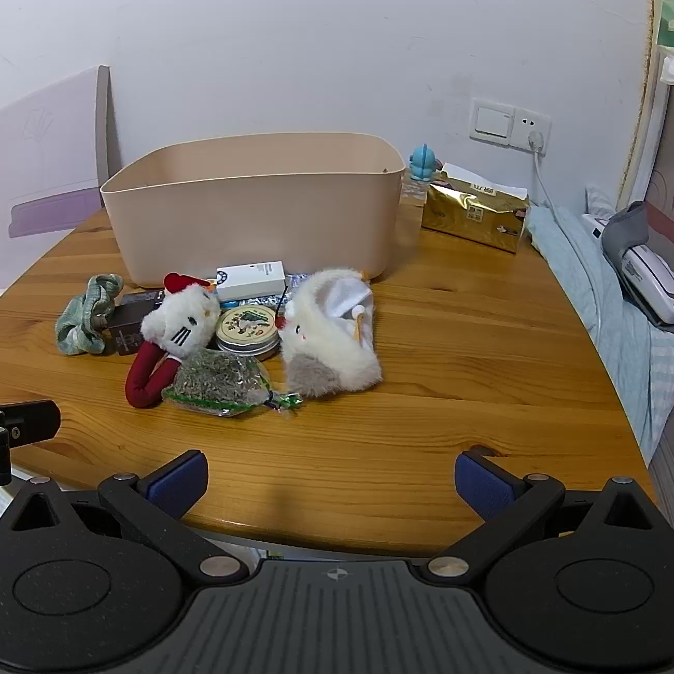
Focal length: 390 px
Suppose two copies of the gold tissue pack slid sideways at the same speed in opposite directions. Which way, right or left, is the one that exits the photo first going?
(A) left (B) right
B
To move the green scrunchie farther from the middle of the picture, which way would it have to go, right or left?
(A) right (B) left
B
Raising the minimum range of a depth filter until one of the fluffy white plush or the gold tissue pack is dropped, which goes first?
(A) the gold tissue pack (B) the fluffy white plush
B
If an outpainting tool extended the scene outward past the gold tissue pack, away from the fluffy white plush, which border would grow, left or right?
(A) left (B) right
B
